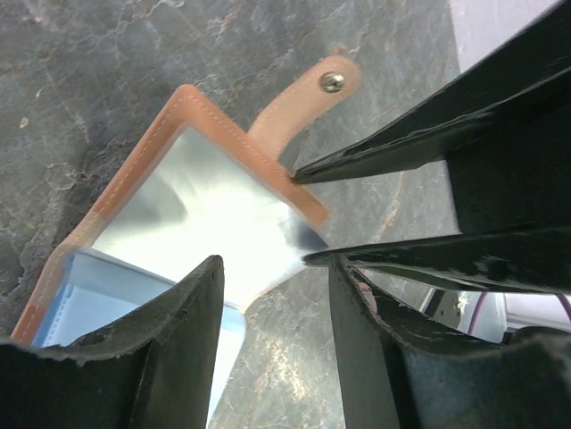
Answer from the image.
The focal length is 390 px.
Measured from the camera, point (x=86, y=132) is 150 millimeters away.
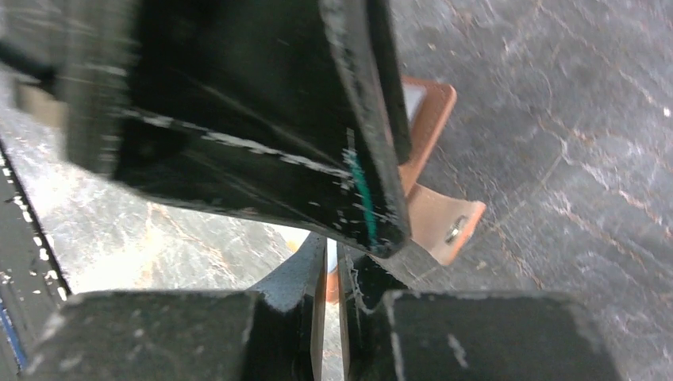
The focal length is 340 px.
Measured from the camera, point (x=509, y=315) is 32 millimeters away.
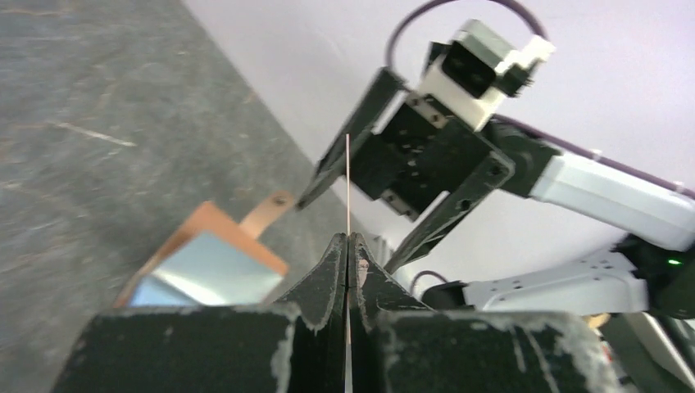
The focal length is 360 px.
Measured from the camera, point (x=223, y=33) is 662 millimeters away.
